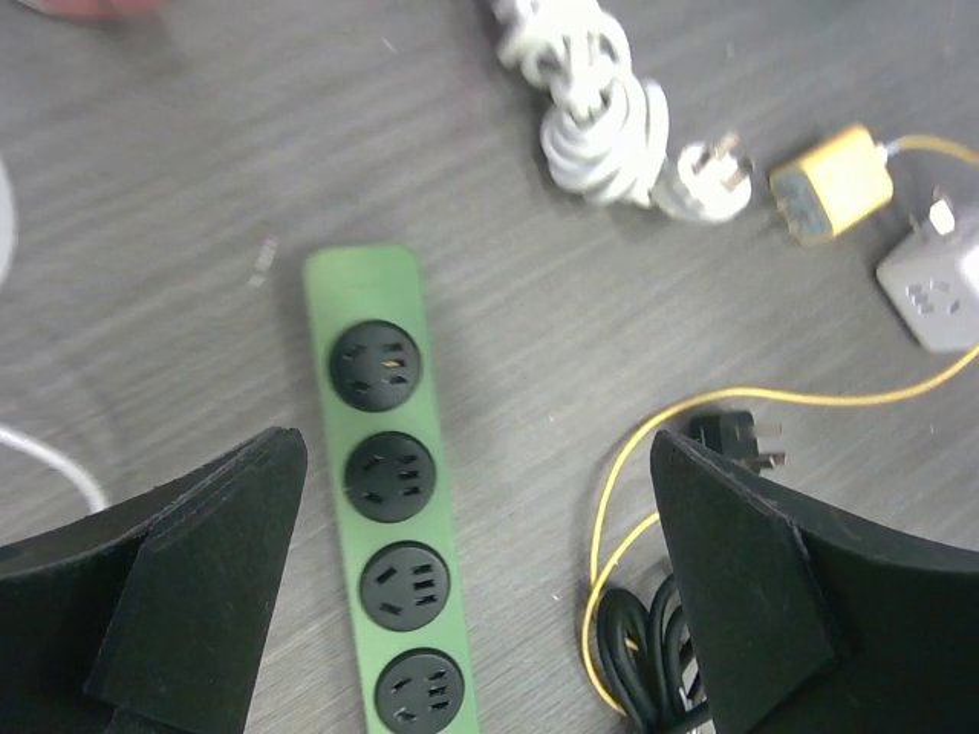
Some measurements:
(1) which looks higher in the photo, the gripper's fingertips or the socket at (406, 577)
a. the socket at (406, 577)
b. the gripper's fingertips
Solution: b
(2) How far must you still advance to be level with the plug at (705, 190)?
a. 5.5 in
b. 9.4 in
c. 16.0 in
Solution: a
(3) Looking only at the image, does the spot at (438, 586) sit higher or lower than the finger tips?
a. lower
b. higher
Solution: a
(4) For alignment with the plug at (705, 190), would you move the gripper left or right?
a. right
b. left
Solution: a
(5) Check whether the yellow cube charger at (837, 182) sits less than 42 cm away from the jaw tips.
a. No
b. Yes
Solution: b
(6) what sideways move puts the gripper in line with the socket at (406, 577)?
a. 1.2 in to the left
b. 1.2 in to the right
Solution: a
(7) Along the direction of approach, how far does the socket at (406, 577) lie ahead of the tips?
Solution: 0.3 in.
